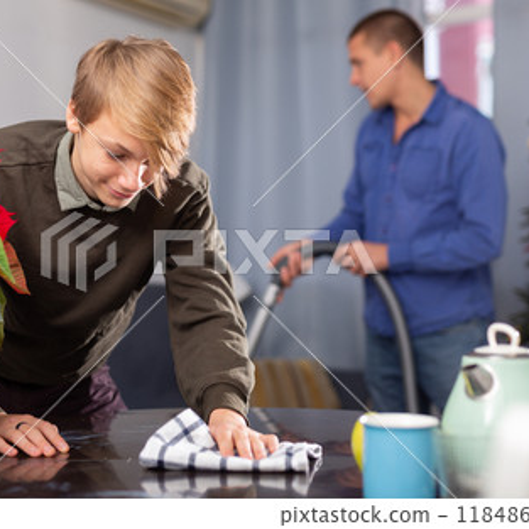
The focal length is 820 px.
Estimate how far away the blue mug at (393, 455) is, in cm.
77.9
